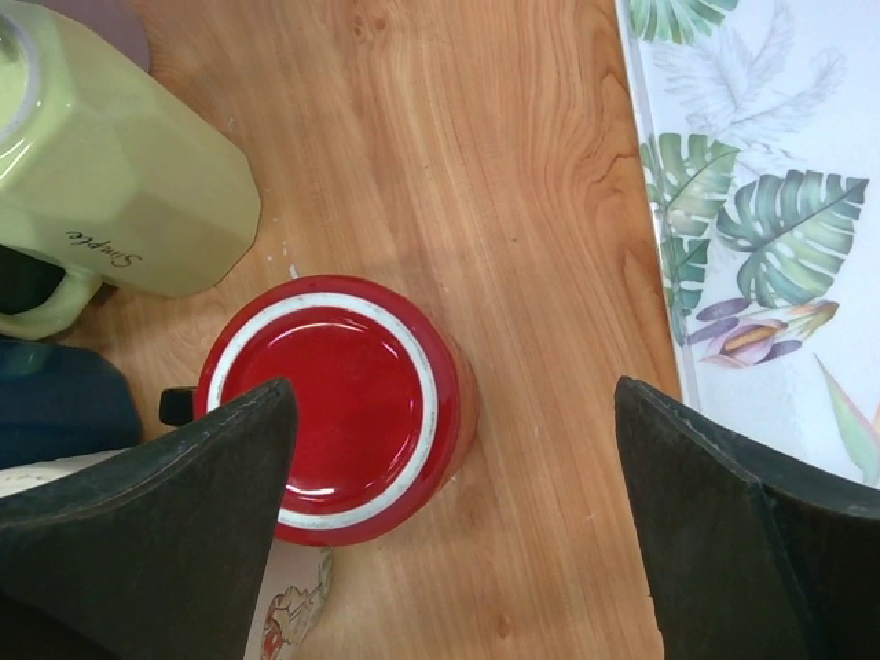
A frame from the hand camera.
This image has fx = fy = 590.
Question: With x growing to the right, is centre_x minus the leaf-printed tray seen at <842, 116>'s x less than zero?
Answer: Yes

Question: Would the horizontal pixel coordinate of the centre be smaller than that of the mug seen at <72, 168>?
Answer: No

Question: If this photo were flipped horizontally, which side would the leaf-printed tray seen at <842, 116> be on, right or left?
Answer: Left

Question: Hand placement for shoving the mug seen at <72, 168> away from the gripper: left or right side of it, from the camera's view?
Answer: Right

